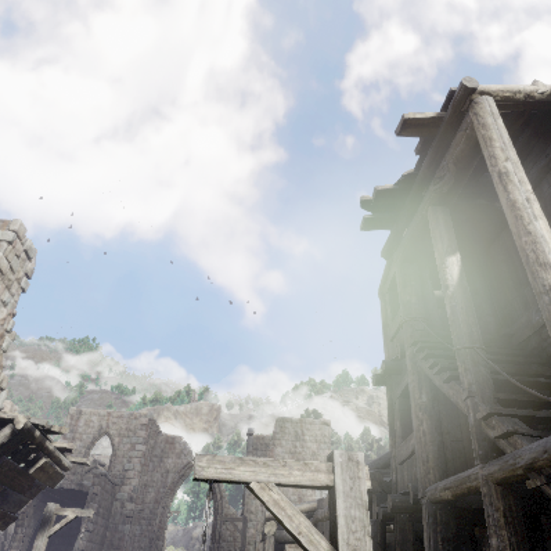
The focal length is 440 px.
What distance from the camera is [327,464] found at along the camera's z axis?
14.0ft

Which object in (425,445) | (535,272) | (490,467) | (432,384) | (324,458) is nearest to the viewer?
(535,272)

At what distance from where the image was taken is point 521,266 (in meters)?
9.48

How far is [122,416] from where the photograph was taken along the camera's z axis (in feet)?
110

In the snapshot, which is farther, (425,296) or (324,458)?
(324,458)

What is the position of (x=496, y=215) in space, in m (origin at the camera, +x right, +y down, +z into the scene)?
(4.91, -1.39, 9.74)

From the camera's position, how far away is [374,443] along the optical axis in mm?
79385

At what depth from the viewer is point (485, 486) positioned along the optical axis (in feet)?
20.4

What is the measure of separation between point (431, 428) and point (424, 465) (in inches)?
25.6

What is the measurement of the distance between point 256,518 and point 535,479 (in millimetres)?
29915

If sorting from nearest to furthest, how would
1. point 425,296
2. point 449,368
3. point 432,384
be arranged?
point 449,368 < point 432,384 < point 425,296

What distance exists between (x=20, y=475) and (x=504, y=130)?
13.8 m

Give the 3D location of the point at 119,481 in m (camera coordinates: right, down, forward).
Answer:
(-10.32, 13.33, 31.52)

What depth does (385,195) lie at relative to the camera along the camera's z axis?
9.59 meters

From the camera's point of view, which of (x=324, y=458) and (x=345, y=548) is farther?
(x=324, y=458)

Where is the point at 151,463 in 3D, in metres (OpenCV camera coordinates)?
(-8.54, 12.63, 32.61)

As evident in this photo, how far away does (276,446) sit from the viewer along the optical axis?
3391cm

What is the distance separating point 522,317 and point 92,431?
31.3 m

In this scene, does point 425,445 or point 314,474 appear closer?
point 314,474

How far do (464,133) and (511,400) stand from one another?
4288 mm

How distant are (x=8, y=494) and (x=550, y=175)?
15260mm

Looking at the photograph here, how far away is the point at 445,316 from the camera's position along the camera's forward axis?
41.2 ft

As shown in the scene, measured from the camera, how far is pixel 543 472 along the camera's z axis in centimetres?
512
